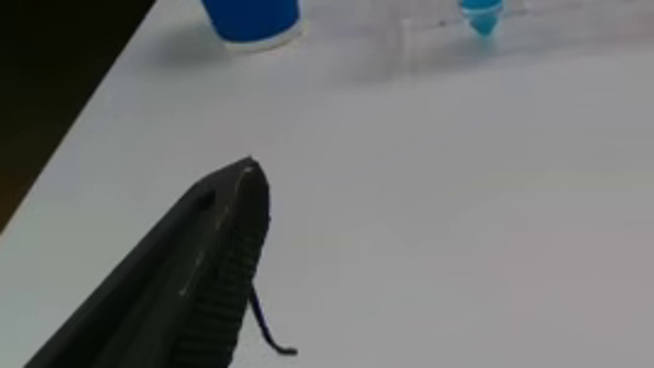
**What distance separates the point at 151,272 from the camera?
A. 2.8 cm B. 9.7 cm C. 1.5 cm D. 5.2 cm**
B

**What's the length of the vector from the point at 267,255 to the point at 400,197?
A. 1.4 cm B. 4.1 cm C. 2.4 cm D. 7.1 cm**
D

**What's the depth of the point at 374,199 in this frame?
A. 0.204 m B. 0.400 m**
B

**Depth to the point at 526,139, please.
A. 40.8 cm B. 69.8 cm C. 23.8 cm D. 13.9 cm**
A

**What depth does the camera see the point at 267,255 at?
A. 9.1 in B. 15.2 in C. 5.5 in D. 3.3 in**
B

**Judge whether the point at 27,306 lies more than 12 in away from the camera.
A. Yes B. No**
A

